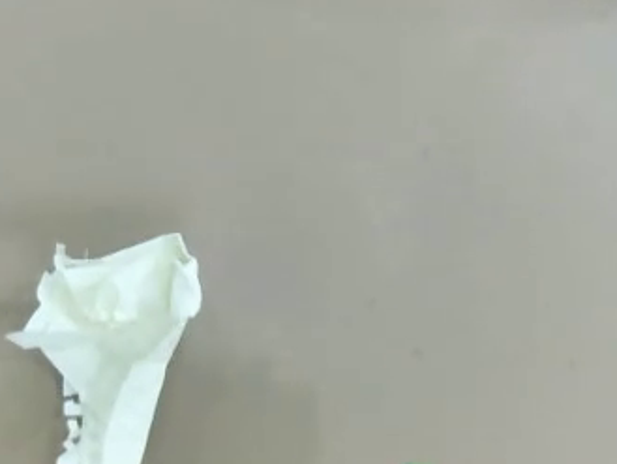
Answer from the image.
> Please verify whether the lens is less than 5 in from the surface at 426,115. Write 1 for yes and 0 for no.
0
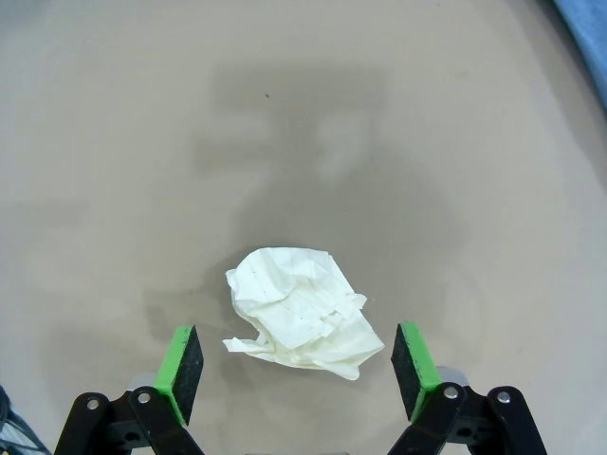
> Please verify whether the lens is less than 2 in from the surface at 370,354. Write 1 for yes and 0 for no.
0
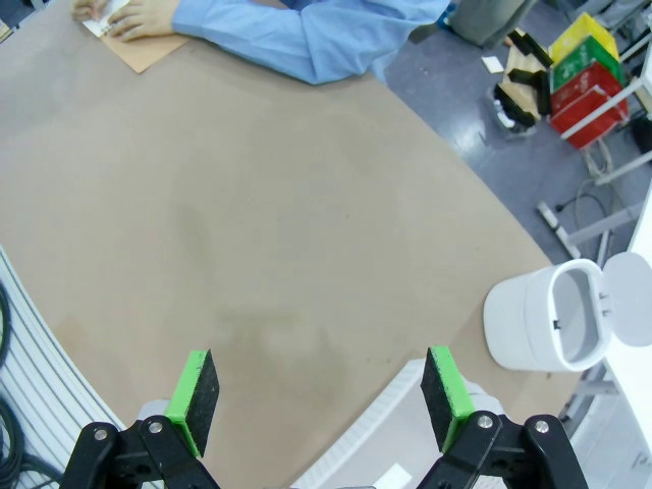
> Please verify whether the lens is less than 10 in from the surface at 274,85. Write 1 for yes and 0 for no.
0
